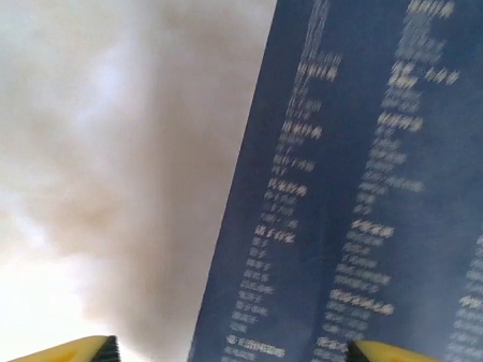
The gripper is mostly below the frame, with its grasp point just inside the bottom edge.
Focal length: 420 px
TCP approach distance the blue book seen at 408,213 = 3 centimetres
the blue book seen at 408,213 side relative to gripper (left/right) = Right
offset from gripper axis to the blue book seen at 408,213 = Right: 5 centimetres, up: 2 centimetres
